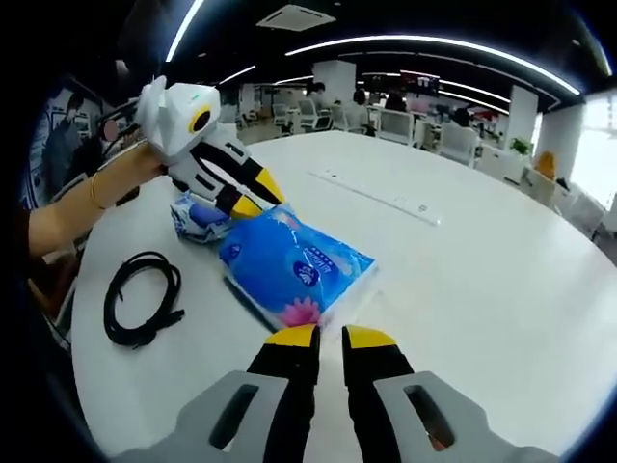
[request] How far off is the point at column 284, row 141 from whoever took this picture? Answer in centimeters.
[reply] About 77.5 centimeters.
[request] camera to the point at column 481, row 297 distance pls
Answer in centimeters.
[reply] About 17.9 centimeters.
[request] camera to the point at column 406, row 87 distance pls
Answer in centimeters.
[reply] About 263.0 centimeters.
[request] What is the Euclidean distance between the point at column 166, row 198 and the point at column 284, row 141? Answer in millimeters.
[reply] About 547 millimeters.
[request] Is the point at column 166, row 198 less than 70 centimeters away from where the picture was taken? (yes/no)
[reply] Yes.
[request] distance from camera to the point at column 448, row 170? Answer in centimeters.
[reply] About 56.8 centimeters.
